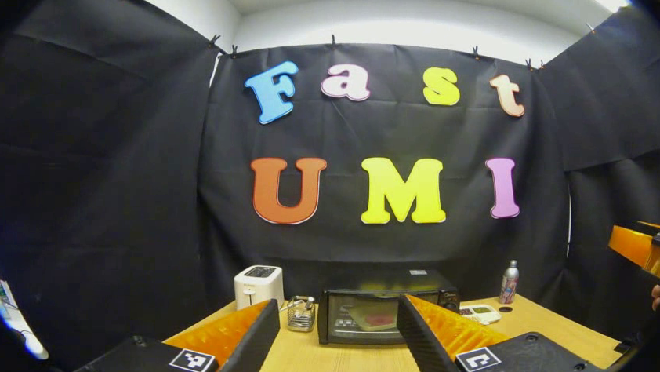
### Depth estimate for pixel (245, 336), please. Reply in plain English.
It's 0.091 m away.

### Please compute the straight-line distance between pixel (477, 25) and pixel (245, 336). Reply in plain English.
2.104 m

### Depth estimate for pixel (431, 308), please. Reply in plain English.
Its depth is about 0.114 m.

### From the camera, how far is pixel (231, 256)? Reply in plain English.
I'd say 0.989 m.

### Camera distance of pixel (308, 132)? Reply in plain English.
It's 1.030 m away.

